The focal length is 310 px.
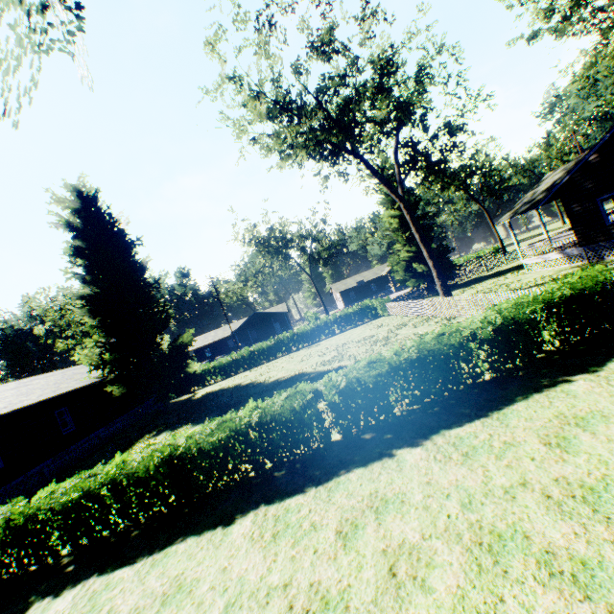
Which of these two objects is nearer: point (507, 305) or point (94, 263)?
point (507, 305)

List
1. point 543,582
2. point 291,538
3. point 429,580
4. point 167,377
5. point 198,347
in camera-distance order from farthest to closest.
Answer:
1. point 198,347
2. point 167,377
3. point 291,538
4. point 429,580
5. point 543,582

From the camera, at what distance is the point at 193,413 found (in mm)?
20391

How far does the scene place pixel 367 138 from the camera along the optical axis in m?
26.9

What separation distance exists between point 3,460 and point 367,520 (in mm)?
19863

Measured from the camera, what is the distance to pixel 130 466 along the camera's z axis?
8.20 meters

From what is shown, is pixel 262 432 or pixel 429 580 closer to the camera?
pixel 429 580

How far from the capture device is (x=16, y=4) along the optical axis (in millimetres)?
6746

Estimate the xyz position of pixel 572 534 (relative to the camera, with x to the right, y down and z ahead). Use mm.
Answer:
(3294, 2830, 3812)

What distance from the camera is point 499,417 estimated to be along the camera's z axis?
6.80 meters

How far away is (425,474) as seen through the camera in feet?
19.5

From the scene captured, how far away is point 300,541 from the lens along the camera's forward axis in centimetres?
547

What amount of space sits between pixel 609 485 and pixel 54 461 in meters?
24.8

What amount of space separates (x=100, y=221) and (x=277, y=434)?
2437 cm

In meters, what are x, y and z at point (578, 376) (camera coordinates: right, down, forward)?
(6.36, 1.63, 7.18)

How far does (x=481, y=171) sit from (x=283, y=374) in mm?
53649

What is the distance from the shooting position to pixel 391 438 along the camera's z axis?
303 inches

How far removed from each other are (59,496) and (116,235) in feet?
73.3

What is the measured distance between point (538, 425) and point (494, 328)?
115 inches

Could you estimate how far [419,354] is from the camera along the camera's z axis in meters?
8.25

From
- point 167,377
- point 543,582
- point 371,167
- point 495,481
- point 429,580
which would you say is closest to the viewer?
point 543,582

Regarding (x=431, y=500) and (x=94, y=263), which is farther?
(x=94, y=263)

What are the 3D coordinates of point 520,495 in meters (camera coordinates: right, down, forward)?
(3.23, 2.85, 4.65)
